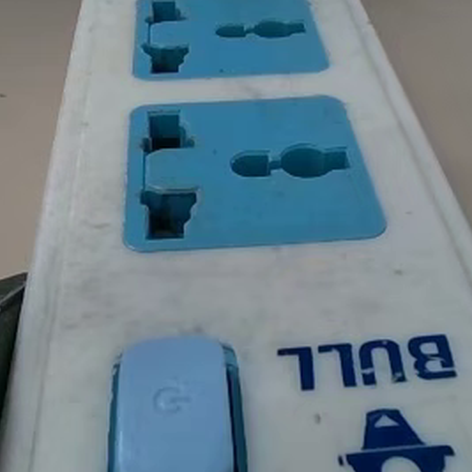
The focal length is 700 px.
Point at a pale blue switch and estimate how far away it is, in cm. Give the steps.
Position in the image: (170, 423)
Opposite edges: (115, 426), (232, 426)
Apparent size = 232 - 115 = 117 px
Actual size ≈ 1.1 cm
Depth = focal length * actual size / apparent size = 700 * 1.1 / 117 = 6.6 cm
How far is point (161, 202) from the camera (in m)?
0.087
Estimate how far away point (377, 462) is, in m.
0.063
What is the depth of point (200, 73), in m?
0.110
